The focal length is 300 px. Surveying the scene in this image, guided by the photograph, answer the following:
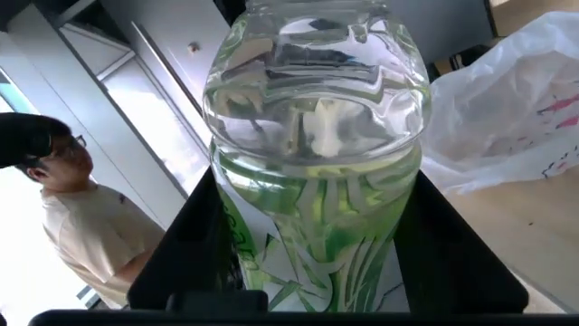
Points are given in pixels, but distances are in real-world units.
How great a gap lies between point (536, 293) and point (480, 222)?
12.9 cm

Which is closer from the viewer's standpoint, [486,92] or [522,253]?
[522,253]

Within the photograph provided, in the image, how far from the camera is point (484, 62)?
1.650 feet

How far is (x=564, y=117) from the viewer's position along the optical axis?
0.47m

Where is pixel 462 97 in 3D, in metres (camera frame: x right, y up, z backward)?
(0.324, 0.123, -0.548)

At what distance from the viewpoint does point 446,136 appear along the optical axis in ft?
1.83

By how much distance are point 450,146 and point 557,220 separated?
9.83 inches

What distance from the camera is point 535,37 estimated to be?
474 millimetres

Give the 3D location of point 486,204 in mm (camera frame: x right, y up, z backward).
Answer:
(284, -58, -423)

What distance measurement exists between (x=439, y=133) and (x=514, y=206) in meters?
0.21

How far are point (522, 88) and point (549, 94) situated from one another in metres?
0.04

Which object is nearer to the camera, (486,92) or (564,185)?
(564,185)

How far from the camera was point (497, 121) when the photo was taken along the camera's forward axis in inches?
22.19

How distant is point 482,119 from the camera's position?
56.6cm

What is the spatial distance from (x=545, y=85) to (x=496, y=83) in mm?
90

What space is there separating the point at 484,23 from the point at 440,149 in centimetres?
42.4

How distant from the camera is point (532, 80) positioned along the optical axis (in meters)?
0.53

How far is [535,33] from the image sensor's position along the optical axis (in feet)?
1.55

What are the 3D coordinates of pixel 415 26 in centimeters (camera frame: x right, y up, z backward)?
(41.1, 44.3, -95.3)

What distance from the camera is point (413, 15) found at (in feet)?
3.10
